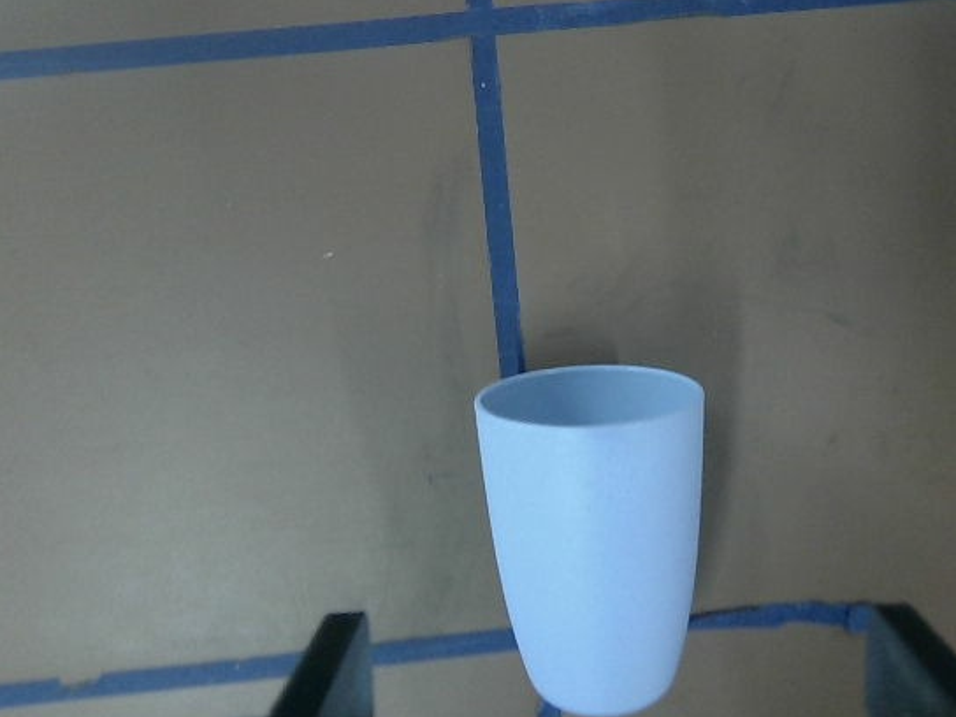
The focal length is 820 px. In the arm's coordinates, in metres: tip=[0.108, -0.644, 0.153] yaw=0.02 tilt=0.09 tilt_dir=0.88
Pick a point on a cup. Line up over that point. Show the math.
Cup: pixel (589, 449)
Spot straight below the gripper: (576, 513)
Error right in the image ≈ 0.004 m
Error up in the image ≈ 0.021 m
Image right, in the arm's axes = (cos(yaw), sin(yaw)) = (cos(0.02), sin(0.02)) = (1.000, 0.020)
Image up, in the arm's axes = (-sin(yaw), cos(yaw)) = (-0.020, 1.000)
Move = error right × image right + error up × image up = 0.004 × (1.000, 0.020) + 0.021 × (-0.020, 1.000) = (0.004, 0.021) m
Target = tip + move = (0.108, -0.644) + (0.004, 0.021) = (0.112, -0.623) m
Distance to move = √(0.004² + 0.021²) = 0.021 m
Already lined up (within 0.02 m)? 0.021 ≥ 0.02, so no
